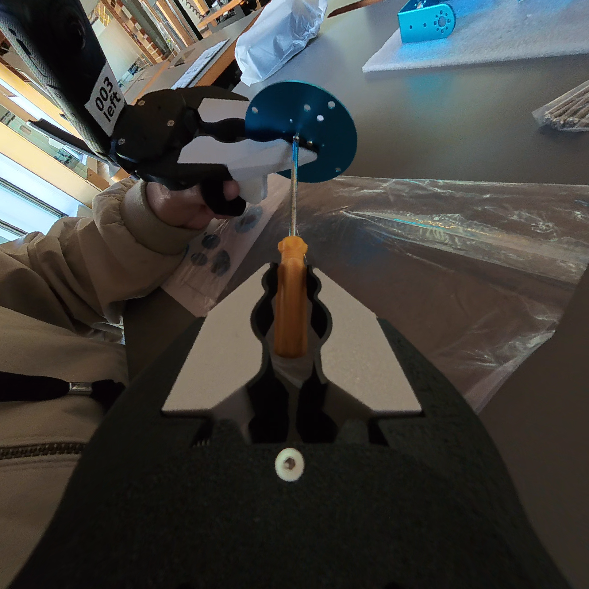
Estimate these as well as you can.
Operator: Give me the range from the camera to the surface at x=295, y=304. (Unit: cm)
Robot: 13.4 centimeters
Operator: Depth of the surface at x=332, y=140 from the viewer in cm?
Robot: 16.9 centimeters
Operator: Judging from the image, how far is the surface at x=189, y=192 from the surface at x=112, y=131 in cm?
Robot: 6.9 centimeters
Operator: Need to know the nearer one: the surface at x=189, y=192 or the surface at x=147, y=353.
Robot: The surface at x=189, y=192
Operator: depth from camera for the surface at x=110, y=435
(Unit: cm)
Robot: 5.8 centimeters
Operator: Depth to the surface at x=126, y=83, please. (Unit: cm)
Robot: 459.5 centimeters
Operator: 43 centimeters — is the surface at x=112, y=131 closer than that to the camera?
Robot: Yep
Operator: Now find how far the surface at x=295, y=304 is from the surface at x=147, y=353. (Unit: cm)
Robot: 22.0 centimeters
